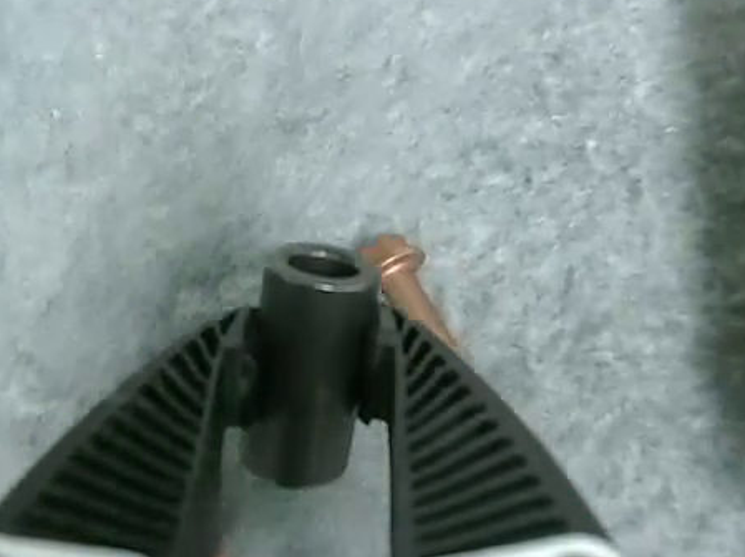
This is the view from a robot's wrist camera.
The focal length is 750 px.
- Measure the short black sleeve @ 304,411 for me, longest side. I need it in cm. Return JSON.
- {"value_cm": 3.7}
- Depth reading at the short black sleeve @ 304,411 in cm? Return JSON.
- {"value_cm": 11.1}
- width of the short black sleeve @ 304,411 in cm? Return JSON.
- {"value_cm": 1.8}
